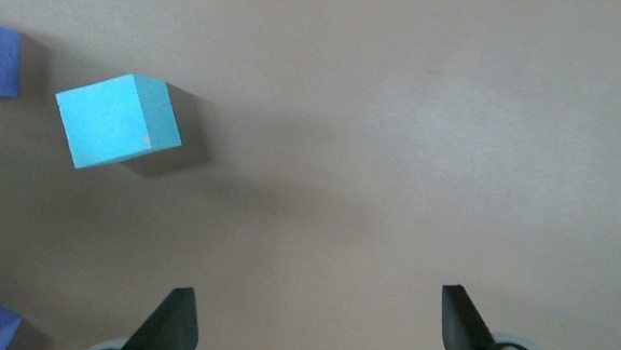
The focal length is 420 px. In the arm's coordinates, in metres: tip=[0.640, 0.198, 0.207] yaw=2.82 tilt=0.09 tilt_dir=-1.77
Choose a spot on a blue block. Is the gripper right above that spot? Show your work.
Blue block: at (119, 120)
Where the gripper would land: (336, 200)
Error right in the picture ≈ -0.161 m
Error up in the picture ≈ 0.072 m
Picture right, in the arm's axes = (cos(yaw), sin(yaw)) = (cos(2.82), sin(2.82)) = (-0.949, 0.316)
Picture up, in the arm's axes = (-sin(yaw), cos(yaw)) = (-0.316, -0.949)
Move = error right · picture right + error up · picture up = -0.161 · (-0.949, 0.316) + 0.072 · (-0.316, -0.949) = (0.130, -0.119) m
New position = tip + move = (0.640, 0.198) + (0.130, -0.119) = (0.770, 0.079) m
Length of the move = √(0.130² + (-0.119)²) = 0.176 m
Lined up (within 0.02 m)? 0.176 ≥ 0.02, so no
